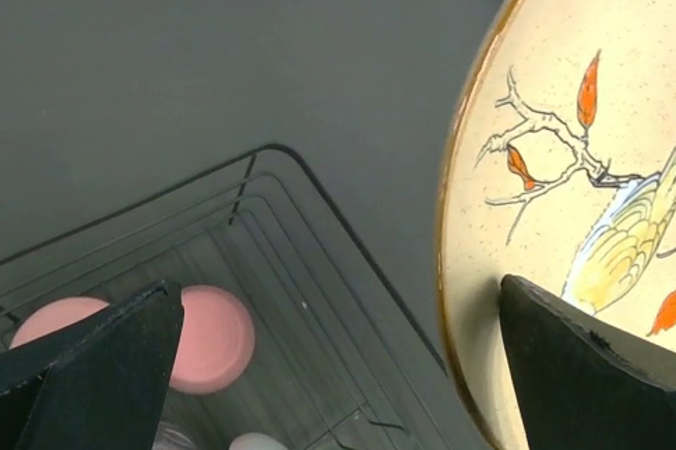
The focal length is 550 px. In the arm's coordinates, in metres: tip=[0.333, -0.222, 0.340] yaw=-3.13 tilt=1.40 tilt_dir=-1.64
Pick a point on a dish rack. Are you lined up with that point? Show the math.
Dish rack: pixel (250, 227)
Where the gripper would land, going straight down: (174, 437)
Gap right in the picture ≈ 0.043 m
Gap up in the picture ≈ 0.185 m
Picture right, in the arm's axes = (cos(yaw), sin(yaw)) = (cos(-3.13), sin(-3.13)) = (-1.000, -0.012)
Picture up, in the arm's axes = (-sin(yaw), cos(yaw)) = (0.012, -1.000)
Move = gap right * picture right + gap up * picture up = 0.043 * (-1.000, -0.012) + 0.185 * (0.012, -1.000) = (-0.041, -0.186) m
Target = tip + move = (0.333, -0.222) + (-0.041, -0.186) = (0.292, -0.408) m
Length of the move = sqrt((-0.041)^2 + (-0.186)^2) = 0.190 m
Lined up (within 0.02 m)? 0.190 >= 0.02, so no
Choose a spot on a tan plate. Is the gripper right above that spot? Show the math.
Tan plate: pixel (620, 90)
Where the gripper would land, going straight down: (174, 437)
Gap right in the picture ≈ 0.068 m
Gap up in the picture ≈ 0.053 m
Picture right, in the arm's axes = (cos(yaw), sin(yaw)) = (cos(-3.13), sin(-3.13)) = (-1.000, -0.012)
Picture up, in the arm's axes = (-sin(yaw), cos(yaw)) = (0.012, -1.000)
Move = gap right * picture right + gap up * picture up = 0.068 * (-1.000, -0.012) + 0.053 * (0.012, -1.000) = (-0.067, -0.054) m
Target = tip + move = (0.333, -0.222) + (-0.067, -0.054) = (0.266, -0.276) m
Length of the move = sqrt((-0.067)^2 + (-0.054)^2) = 0.086 m
Lined up (within 0.02 m)? 0.086 >= 0.02, so no
